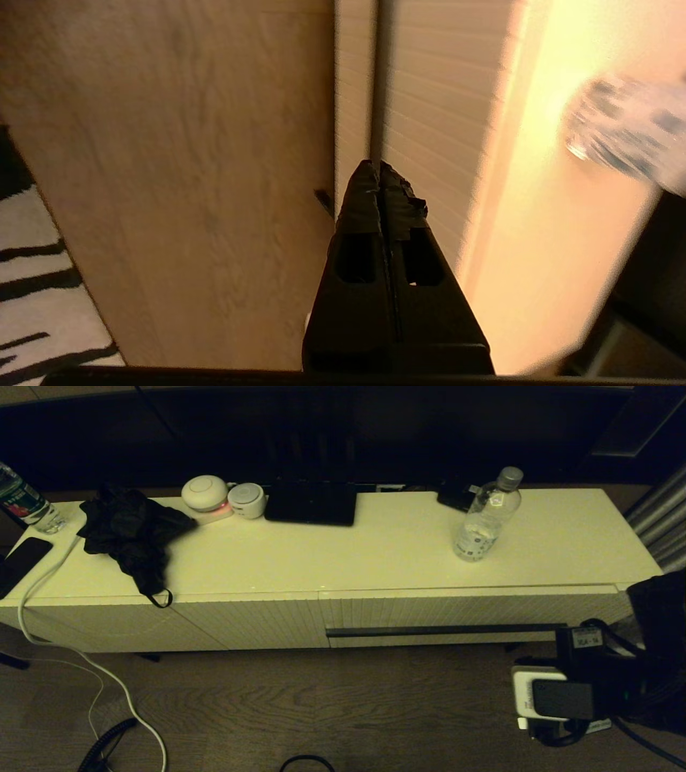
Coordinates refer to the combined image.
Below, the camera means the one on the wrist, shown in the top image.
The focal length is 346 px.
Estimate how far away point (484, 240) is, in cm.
30.2
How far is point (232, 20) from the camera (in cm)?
52.8
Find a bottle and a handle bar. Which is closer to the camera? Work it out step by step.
Bottle: pixel (627, 134), depth ≈ 24.7 cm
Handle bar: pixel (378, 80), depth ≈ 38.7 cm
Depths: 24.7 < 38.7
Answer: bottle
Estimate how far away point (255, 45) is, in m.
0.56
